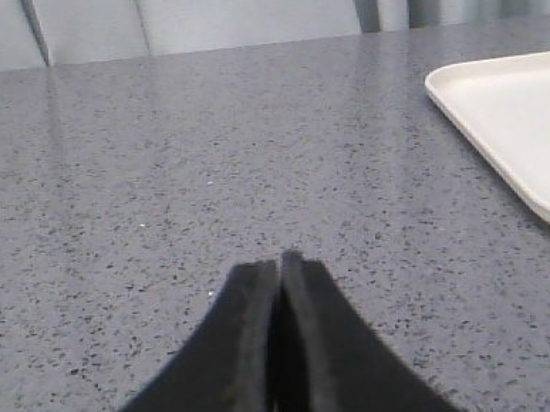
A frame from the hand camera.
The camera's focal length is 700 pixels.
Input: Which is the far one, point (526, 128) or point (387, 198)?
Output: Farther: point (526, 128)
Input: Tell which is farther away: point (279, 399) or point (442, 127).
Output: Point (442, 127) is deeper.
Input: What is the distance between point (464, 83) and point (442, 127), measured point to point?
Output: Straight line: 6.8 cm.
